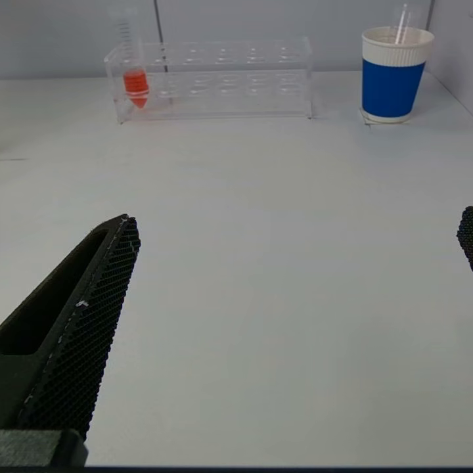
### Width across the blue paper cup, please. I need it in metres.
Looks like 0.06 m.

